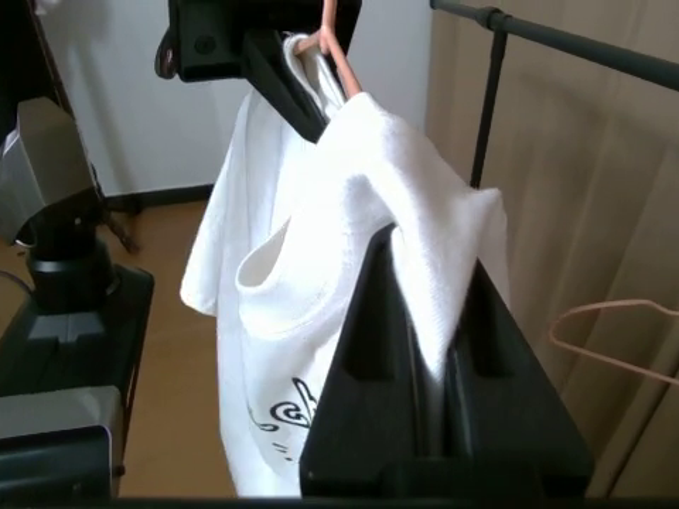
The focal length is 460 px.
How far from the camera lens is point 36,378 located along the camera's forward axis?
51.2cm

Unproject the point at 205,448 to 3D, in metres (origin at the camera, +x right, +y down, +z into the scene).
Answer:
(-0.383, 0.562, 1.342)

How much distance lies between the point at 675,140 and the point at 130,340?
0.949 meters

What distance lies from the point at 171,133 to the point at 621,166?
1.951m

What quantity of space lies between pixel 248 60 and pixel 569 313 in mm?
1119

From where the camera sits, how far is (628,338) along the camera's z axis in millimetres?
955

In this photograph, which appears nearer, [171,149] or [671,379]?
[671,379]

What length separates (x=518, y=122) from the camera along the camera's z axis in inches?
48.30

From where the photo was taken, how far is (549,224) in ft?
3.827

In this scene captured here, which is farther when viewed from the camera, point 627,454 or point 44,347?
point 627,454

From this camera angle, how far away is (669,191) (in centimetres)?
80.1

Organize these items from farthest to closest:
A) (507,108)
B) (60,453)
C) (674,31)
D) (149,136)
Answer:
(149,136) → (507,108) → (674,31) → (60,453)

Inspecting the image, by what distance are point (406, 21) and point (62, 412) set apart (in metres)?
1.762

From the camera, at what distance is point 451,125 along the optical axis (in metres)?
1.575

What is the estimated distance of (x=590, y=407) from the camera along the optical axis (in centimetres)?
111.1

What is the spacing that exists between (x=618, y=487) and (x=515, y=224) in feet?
2.420

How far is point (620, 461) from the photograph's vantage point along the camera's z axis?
1.046 m

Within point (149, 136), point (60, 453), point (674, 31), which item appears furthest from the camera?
point (149, 136)

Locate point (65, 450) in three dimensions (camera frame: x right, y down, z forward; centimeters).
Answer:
(-25.6, 18.4, 44.6)

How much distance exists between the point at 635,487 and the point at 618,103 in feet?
2.886

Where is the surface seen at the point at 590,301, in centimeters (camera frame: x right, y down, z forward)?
(61.8, 11.6, 106.1)

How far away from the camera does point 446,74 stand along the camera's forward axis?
155.0 cm
